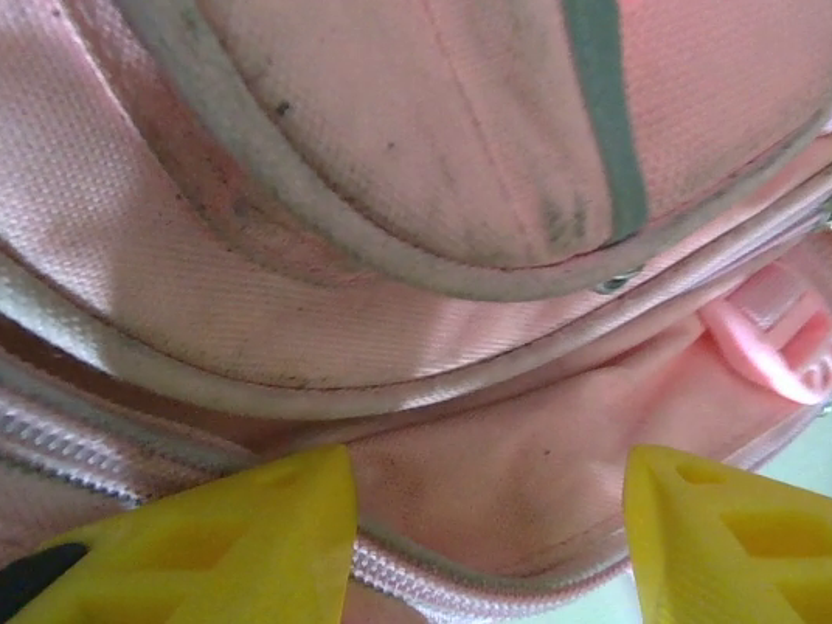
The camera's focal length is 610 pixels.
<question>how far ahead of the gripper tips is the backpack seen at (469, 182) along its axis
In m, please. A rough figure will do.</question>
<answer>0.01 m forward.</answer>
<question>The backpack: lateral and vertical shift needed to align the TCP, in m? A rough figure will do.</question>
<answer>You'd go 0.00 m left and 0.04 m up.</answer>
